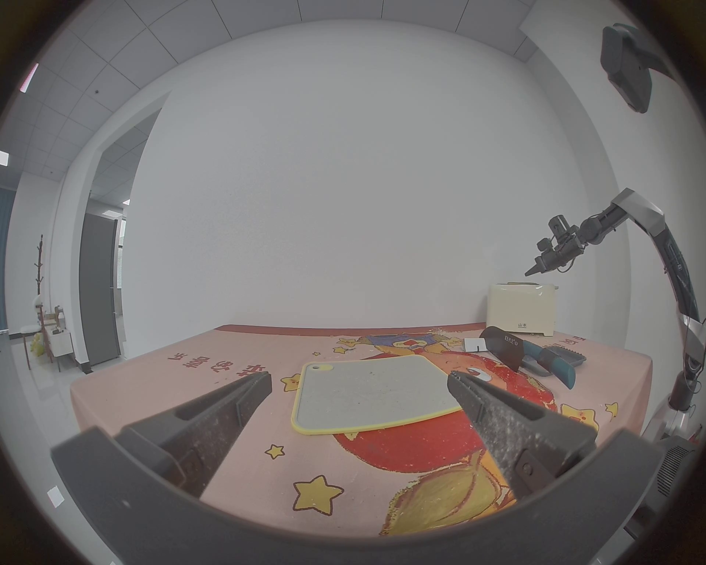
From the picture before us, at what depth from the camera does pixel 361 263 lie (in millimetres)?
674

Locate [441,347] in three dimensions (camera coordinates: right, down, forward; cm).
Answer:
(23.0, 16.9, 45.3)

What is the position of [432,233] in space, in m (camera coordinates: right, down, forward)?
(0.302, -0.183, 0.673)

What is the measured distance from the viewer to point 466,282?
67.0cm

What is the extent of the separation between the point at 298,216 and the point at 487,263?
76.5 centimetres

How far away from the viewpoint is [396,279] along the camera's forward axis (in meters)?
0.672

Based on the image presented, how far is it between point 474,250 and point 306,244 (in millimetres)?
648

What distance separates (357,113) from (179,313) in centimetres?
116.9

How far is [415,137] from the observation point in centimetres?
65.9

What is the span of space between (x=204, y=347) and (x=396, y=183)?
0.826 metres

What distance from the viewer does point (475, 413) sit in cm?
6.7

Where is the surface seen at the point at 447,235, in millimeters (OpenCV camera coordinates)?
(363, -177, 672)

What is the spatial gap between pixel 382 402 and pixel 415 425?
60 mm

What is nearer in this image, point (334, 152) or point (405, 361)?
point (405, 361)

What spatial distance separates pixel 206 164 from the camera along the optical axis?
660 mm

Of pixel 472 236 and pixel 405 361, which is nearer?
pixel 405 361

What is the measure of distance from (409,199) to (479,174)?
373 millimetres

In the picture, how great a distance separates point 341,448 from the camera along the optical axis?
15.9 cm

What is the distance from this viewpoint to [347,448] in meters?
0.159

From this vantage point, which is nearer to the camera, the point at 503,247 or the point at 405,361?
the point at 405,361

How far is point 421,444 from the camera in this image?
6.20 inches
